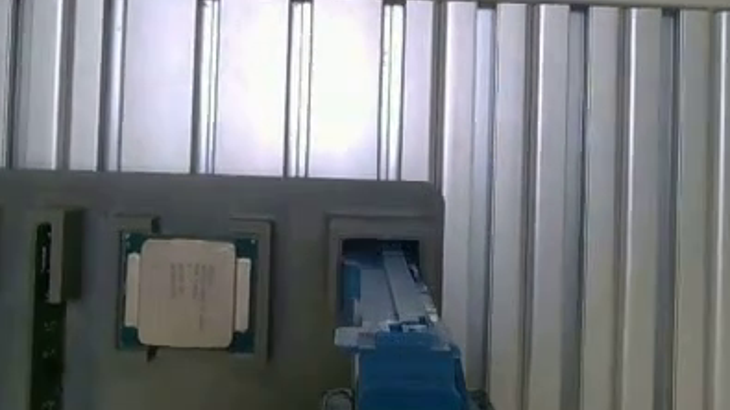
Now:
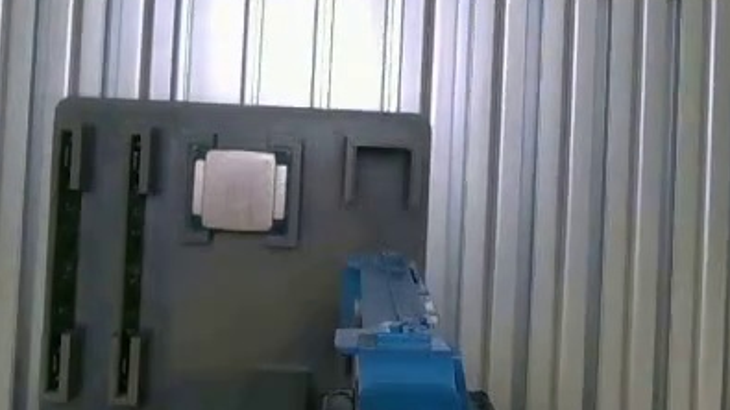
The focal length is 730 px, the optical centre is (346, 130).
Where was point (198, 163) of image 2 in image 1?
[132, 257]
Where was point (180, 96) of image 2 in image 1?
[111, 162]
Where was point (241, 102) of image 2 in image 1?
[191, 169]
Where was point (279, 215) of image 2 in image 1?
[243, 325]
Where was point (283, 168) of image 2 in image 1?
[246, 263]
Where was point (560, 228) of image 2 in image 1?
[617, 327]
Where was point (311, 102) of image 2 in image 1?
[285, 165]
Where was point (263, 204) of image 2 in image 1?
[220, 311]
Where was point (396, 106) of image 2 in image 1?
[397, 170]
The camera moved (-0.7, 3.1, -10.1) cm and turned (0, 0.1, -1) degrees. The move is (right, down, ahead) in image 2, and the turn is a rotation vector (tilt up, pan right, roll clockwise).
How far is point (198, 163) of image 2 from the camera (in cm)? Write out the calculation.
Same point in image 1: (132, 257)
Lens distortion: small
With the camera's turn undone = (132, 257) rotated by (0, -0.1, 1) degrees = (128, 253)
Disparity in y = 253 - 163 = 90 px
Pixels from centre = 253 - 130 = 123 px
Depth = (focal length * move down - pixels from centre * move ahead) / disparity = (730 * 3.1 - 123 * (-10.1)) / 90 = (2263 - (-1242.3)) / 90 = 3505.3 / 90 = 38.9 cm
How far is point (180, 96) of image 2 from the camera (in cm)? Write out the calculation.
Same point in image 1: (111, 162)
Lens distortion: small
With the camera's turn undone = (111, 162) rotated by (0, -0.1, 1) degrees = (109, 158)
Disparity in x = 109 - 180 = -71 px
Pixels from centre = 109 - 346 = -237 px
Depth = (focal length * move right - pixels from centre * move ahead) / disparity = (730 * (-0.7) - (-237) * (-10.1)) / (-71) = (-511 - 2393.7) / (-71) = -2904.7 / (-71) = 40.9 cm
